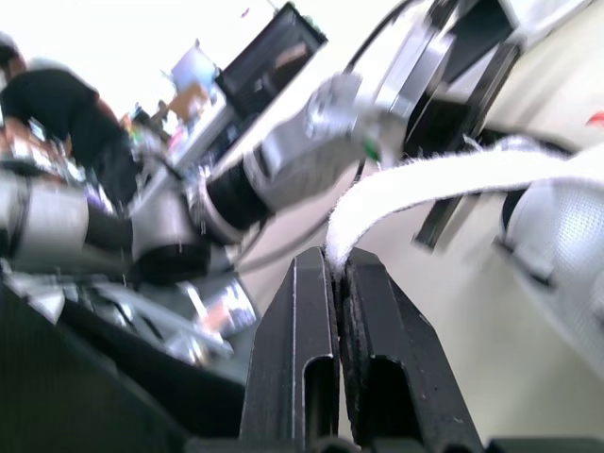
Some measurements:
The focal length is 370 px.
Query: Does point (139, 255) appear closer to the camera than point (567, 86) in this picture? True or false?
Result: false
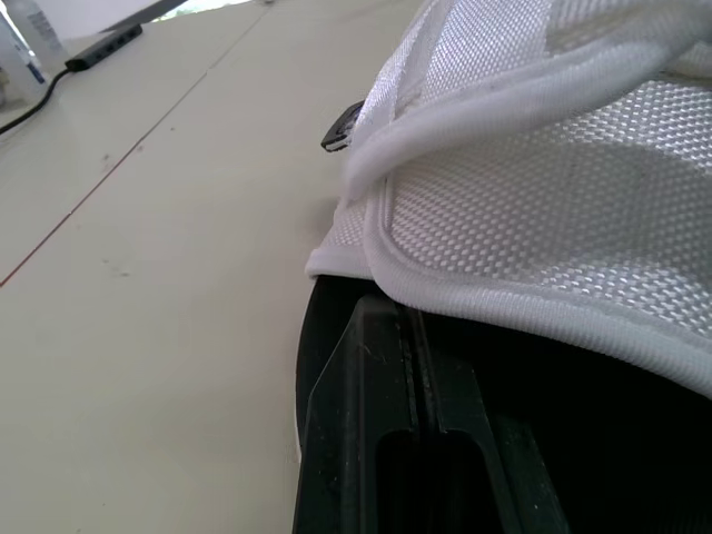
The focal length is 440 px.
Query: Does point (547, 272) appear closer to the camera than point (33, 349) in this picture? True or false?
Result: true
